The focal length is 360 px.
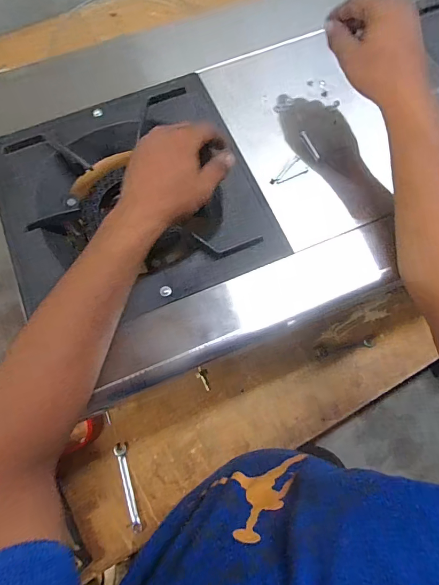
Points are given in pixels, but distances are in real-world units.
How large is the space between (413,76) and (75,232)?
404 mm

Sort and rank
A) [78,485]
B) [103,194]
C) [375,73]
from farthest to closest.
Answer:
[78,485], [103,194], [375,73]

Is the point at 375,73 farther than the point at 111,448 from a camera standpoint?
No

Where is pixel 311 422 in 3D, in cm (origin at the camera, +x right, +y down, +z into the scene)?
(16.1, 22.8, 63.1)

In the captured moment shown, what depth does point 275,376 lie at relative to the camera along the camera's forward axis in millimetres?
658

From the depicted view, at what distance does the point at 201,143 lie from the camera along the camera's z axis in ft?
1.139

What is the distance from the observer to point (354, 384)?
649mm

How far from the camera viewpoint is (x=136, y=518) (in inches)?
22.78

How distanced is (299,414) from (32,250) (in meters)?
0.495

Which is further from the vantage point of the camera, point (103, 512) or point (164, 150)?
point (103, 512)

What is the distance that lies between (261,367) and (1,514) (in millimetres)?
467

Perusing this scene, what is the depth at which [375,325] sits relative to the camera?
0.680 meters

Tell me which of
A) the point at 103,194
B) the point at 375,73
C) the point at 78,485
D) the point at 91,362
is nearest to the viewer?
the point at 91,362

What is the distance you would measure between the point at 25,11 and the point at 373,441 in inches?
68.11

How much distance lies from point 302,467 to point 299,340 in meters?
0.313

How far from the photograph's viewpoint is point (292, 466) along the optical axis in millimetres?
380

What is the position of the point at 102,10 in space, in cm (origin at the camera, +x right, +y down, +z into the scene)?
(-31.3, -75.7, 96.7)

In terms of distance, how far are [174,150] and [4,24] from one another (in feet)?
3.142

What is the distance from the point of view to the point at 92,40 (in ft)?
3.096

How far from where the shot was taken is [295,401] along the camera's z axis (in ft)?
2.108

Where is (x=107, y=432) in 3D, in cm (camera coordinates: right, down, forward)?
(-19.4, 24.2, 62.3)

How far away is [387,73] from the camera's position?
35.5 cm

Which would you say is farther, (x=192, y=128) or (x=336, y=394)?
(x=336, y=394)
